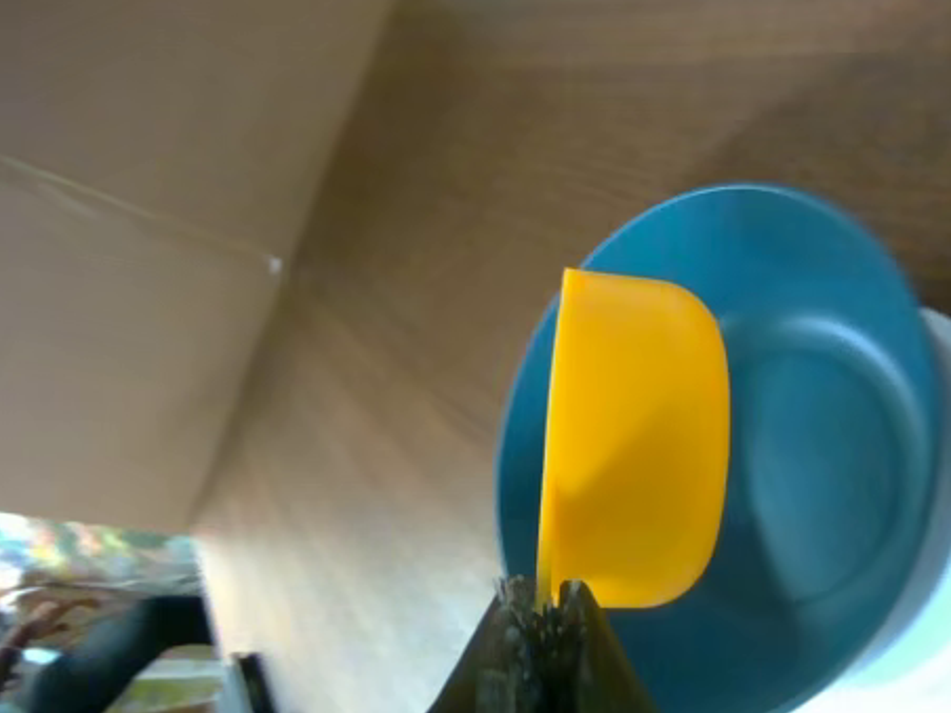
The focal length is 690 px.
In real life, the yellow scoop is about 2 inches long.
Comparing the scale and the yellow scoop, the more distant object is the scale.
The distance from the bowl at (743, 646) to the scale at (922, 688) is 2 inches.
